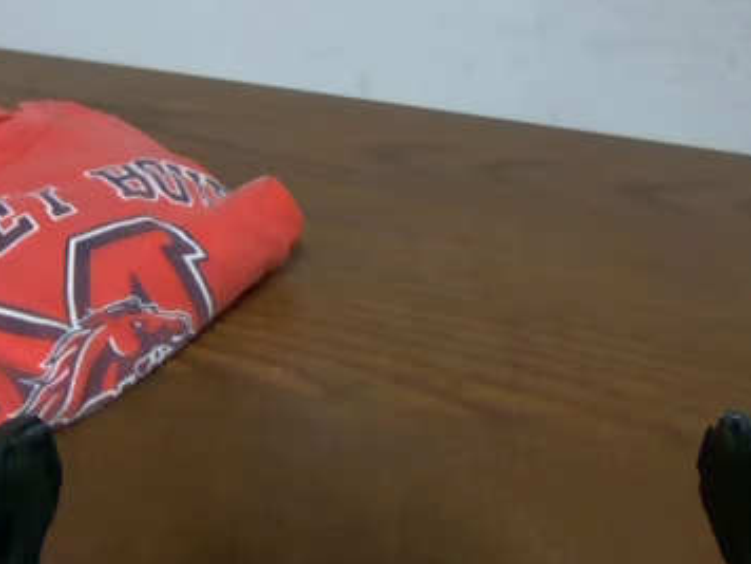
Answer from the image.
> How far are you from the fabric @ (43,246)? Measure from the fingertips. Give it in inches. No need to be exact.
10 in.
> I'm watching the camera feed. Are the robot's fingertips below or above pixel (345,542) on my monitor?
Above.
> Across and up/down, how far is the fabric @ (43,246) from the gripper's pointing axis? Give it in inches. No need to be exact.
6 in left / 3 in down.
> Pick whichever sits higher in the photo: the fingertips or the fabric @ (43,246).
The fabric @ (43,246).
